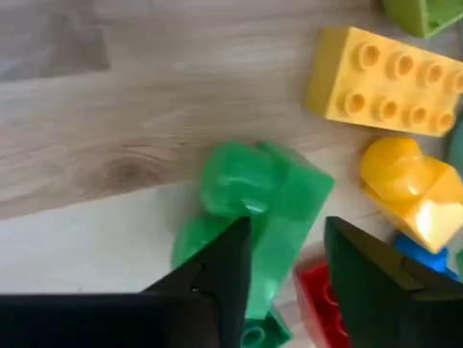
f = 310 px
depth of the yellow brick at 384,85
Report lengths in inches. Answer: 4.6 inches
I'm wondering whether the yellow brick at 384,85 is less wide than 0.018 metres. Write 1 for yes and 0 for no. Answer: 0
